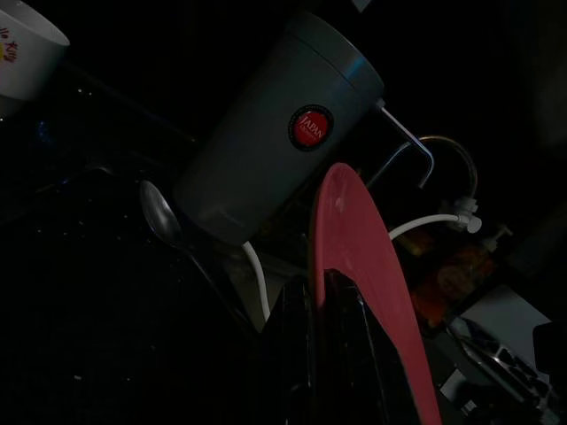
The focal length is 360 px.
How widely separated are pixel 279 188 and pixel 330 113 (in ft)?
0.31

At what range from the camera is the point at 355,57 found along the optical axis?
1.135 feet

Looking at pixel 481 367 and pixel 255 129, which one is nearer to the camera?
pixel 481 367

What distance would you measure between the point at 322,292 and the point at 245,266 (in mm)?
386

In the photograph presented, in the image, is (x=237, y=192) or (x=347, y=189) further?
(x=237, y=192)

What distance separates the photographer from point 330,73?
1.148 feet

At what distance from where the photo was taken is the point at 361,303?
0.284 ft

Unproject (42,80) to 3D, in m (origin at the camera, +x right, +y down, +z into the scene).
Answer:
(-0.204, -0.114, 0.303)

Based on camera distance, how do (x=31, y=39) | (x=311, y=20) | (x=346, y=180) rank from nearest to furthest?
1. (x=346, y=180)
2. (x=31, y=39)
3. (x=311, y=20)

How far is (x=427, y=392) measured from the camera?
0.22 metres

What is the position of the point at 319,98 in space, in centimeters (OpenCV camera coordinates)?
(3.2, -11.5, 35.7)

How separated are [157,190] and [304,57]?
190mm

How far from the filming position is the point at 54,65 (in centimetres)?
30.0

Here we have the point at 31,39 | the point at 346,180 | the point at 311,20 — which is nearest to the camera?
the point at 346,180

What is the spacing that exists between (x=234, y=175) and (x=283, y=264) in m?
0.20

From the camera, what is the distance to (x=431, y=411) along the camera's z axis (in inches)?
8.38

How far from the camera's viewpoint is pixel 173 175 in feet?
1.44

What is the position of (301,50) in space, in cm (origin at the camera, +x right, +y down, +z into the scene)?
(1.4, -16.0, 35.0)

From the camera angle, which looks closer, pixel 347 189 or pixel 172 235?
pixel 347 189

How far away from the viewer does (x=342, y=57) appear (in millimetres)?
345

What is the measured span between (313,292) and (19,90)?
1.045ft

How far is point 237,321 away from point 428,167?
291 millimetres

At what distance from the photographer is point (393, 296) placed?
0.771 ft
